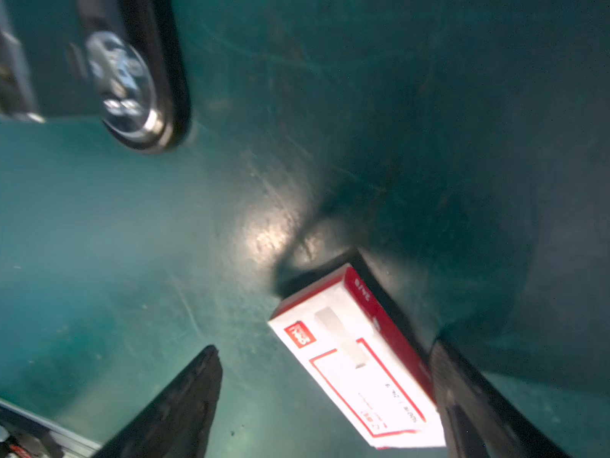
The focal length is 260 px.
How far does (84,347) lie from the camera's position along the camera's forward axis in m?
0.203

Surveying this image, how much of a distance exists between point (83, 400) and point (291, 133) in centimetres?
30.7

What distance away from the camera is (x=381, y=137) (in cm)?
7.1

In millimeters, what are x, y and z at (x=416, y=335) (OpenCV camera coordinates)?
(42, 36, 95)

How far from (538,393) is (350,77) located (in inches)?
4.54

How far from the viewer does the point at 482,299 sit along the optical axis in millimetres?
80

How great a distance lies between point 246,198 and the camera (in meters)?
0.097

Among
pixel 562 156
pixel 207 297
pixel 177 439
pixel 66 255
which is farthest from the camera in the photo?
pixel 66 255

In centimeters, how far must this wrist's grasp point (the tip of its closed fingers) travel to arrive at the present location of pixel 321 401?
4.9

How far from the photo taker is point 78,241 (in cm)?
14.8

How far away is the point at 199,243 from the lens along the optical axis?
115 millimetres

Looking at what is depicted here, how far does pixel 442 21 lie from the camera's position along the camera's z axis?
5.5 centimetres

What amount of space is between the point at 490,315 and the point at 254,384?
0.392 ft

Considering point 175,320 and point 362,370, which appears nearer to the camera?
point 362,370

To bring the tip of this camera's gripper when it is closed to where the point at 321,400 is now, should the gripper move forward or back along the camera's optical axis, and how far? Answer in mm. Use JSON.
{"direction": "forward", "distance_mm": 33}

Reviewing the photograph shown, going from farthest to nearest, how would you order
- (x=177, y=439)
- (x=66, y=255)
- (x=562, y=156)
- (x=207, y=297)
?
1. (x=66, y=255)
2. (x=207, y=297)
3. (x=177, y=439)
4. (x=562, y=156)

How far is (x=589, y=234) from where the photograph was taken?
2.45 inches

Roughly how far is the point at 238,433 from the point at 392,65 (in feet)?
0.674

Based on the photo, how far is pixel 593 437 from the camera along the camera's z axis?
0.284 feet

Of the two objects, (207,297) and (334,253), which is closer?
(334,253)

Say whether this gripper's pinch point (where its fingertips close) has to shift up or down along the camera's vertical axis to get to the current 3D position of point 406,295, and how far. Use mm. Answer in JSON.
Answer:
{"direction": "up", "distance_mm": 22}

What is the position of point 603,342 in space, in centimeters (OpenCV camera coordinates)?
(8.8, 3.1, 7.2)

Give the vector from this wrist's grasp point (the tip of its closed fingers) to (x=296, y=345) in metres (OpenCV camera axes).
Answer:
(-0.008, -0.002, 0.005)

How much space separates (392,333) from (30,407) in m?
0.432

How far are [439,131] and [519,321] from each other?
0.062m

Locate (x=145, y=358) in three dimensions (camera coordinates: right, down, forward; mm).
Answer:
(-100, 76, 175)

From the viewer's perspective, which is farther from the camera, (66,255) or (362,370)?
(66,255)
